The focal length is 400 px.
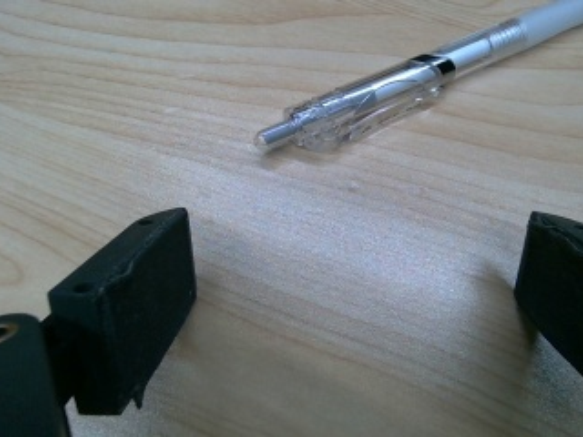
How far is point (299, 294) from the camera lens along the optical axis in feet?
0.326

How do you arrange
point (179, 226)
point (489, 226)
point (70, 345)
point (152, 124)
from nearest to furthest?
point (70, 345) → point (179, 226) → point (489, 226) → point (152, 124)

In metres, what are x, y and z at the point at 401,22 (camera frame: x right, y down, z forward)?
(0.041, -0.072, 0.143)

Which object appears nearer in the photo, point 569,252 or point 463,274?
point 569,252

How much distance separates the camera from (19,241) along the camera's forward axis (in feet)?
0.366

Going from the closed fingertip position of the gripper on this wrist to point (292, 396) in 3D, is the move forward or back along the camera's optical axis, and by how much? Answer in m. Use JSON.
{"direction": "back", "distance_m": 0.023}

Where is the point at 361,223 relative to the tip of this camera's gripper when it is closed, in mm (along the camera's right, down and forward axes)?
(2, -5, -4)

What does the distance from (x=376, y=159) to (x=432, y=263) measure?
0.035m

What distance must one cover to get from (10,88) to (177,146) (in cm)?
6.4

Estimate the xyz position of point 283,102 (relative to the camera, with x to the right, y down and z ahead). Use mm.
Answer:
(-2, -37, 128)

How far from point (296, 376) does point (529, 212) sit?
76 mm

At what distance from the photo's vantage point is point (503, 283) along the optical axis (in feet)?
0.317

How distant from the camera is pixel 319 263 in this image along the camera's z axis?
103 millimetres

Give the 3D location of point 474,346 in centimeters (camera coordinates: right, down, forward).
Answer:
(4.3, 3.0, 9.0)

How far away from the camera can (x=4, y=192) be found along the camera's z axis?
119 mm

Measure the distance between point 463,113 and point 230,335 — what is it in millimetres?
96

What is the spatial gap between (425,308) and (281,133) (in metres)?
0.061

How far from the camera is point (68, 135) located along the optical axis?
12.7 centimetres

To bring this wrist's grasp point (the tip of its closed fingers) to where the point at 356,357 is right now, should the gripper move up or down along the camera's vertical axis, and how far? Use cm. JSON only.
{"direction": "down", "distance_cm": 2.6}

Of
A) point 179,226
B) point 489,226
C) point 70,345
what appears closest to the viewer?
point 70,345

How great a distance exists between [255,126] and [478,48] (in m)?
0.076

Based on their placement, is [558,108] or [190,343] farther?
[558,108]

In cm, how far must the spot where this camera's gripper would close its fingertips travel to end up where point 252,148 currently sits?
4.1

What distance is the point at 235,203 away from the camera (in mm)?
112

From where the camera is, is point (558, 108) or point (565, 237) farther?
point (558, 108)

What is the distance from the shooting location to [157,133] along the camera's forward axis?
12.6cm

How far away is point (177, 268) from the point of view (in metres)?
0.080
